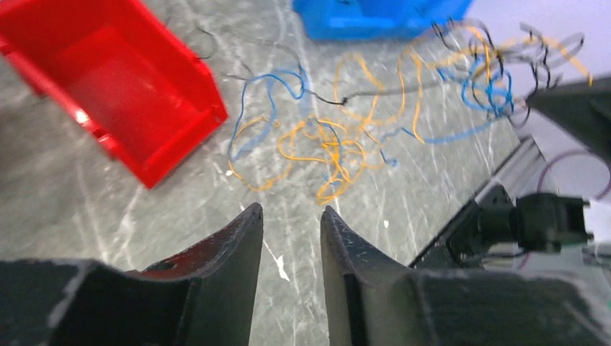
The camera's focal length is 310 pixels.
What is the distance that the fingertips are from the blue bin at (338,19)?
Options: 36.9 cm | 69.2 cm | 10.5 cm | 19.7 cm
36.9 cm
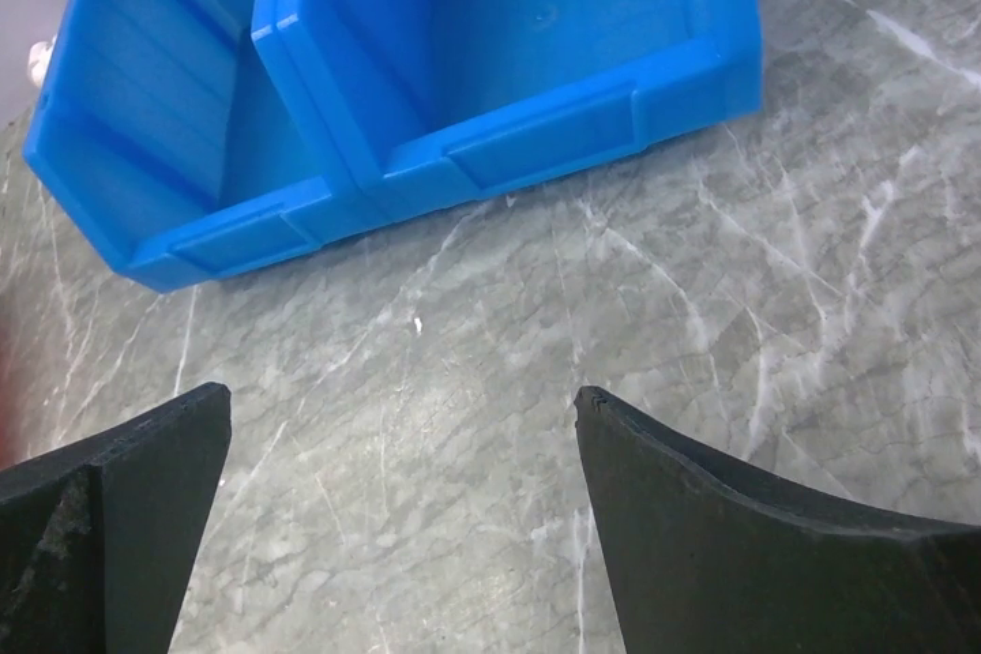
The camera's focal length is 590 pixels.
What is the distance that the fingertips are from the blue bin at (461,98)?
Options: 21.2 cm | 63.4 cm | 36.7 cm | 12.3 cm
21.2 cm
